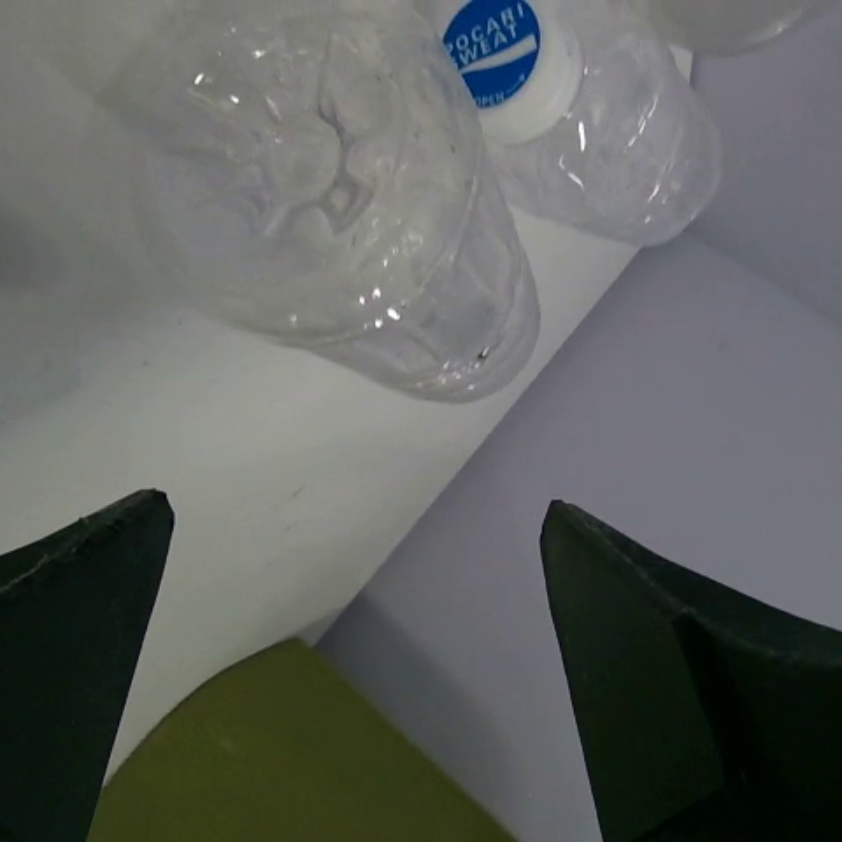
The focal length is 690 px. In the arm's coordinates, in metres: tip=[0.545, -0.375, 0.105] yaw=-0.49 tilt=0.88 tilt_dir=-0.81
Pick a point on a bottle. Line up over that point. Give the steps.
Bottle: at (600, 139)
Going straight down, the gripper lands at: (145, 328)
Error right in the image ≈ 0.126 m
Error up in the image ≈ 0.002 m
Image right, in the arm's axes = (cos(yaw), sin(yaw)) = (cos(-0.49), sin(-0.49)) = (0.882, -0.471)
Image up, in the arm's axes = (-sin(yaw), cos(yaw)) = (0.471, 0.882)
Move = error right * image right + error up * image up = 0.126 * (0.882, -0.471) + 0.002 * (0.471, 0.882) = (0.112, -0.058) m
Target = tip + move = (0.545, -0.375) + (0.112, -0.058) = (0.657, -0.433) m
Distance to move = sqrt(0.112^2 + (-0.058)^2) = 0.126 m
Lined up before moving (within 0.02 m)? 0.126 >= 0.02, so no
